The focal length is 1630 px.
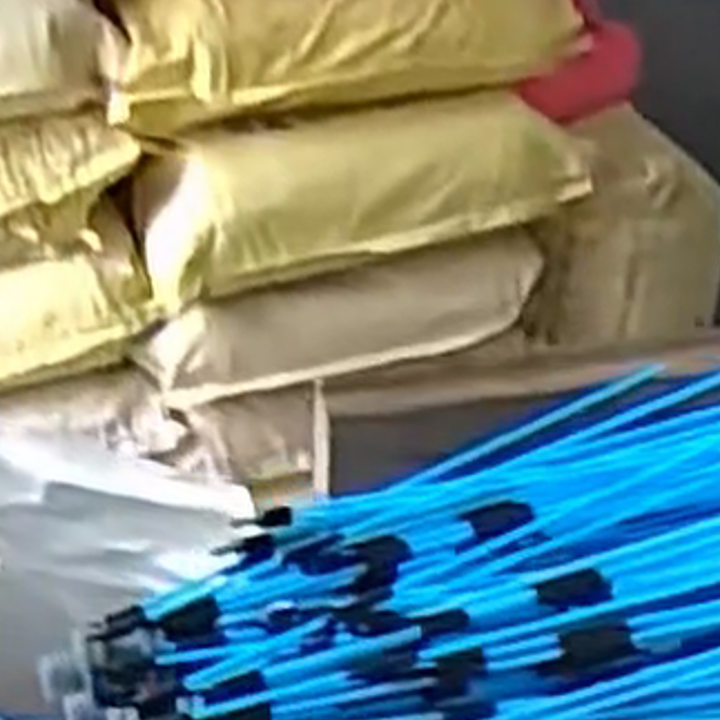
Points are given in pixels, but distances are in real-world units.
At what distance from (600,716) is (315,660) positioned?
8.4 centimetres

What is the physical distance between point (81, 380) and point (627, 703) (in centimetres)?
110.1

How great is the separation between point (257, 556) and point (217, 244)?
3.212 feet

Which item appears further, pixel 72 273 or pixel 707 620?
pixel 72 273

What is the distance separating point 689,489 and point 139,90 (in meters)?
0.969

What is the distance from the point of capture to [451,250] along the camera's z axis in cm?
156.4

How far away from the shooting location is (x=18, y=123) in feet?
4.635

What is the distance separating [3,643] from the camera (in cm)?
82.4

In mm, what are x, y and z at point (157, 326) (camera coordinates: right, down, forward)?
(-179, -28, 1489)

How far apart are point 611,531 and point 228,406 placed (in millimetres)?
1054

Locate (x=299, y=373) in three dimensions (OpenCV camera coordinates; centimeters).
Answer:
(-5.5, 1.3, 154.4)

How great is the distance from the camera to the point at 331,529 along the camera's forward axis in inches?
19.93

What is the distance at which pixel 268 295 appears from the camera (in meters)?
1.500

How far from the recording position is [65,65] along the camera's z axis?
1397mm

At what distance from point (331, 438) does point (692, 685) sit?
0.510ft

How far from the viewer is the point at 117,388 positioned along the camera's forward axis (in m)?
1.516

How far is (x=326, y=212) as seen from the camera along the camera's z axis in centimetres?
146.7

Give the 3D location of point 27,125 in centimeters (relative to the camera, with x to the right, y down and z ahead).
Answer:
(-27.3, -19.1, 141.8)

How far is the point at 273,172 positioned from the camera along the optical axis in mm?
1452
